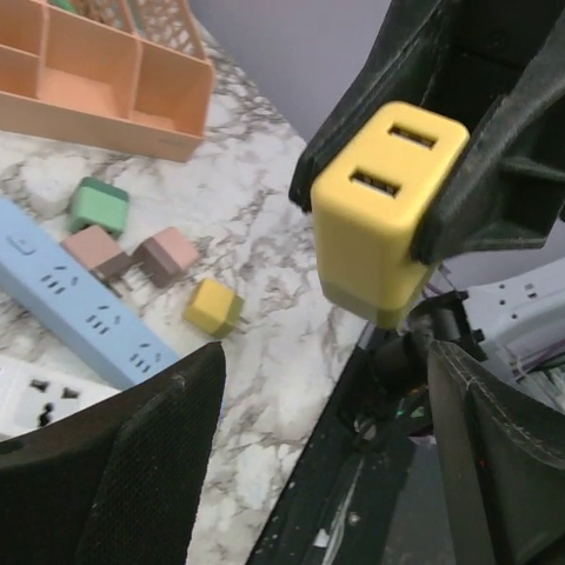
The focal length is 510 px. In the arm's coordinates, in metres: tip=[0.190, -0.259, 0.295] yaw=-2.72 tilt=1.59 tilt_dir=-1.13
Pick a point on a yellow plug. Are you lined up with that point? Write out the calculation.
Yellow plug: pixel (386, 212)
Spot straight below the gripper: (325, 352)
Error right in the picture ≈ -0.024 m (as if seen from straight overhead; perspective puts the point's pixel right of the landing spot)
Error up in the picture ≈ 0.000 m
Picture right, in the arm's axes = (cos(yaw), sin(yaw)) = (cos(-2.72), sin(-2.72)) = (-0.912, -0.409)
Picture up, in the arm's axes = (-sin(yaw), cos(yaw)) = (0.409, -0.912)
Move = error right × picture right + error up × picture up = -0.024 × (-0.912, -0.409) + 0.000 × (0.409, -0.912) = (0.022, 0.010) m
New position = tip + move = (0.190, -0.259) + (0.022, 0.010) = (0.212, -0.249) m
Distance to move = √(0.022² + 0.010²) = 0.024 m
Lined up (within 0.02 m)? 0.024 ≥ 0.02, so no
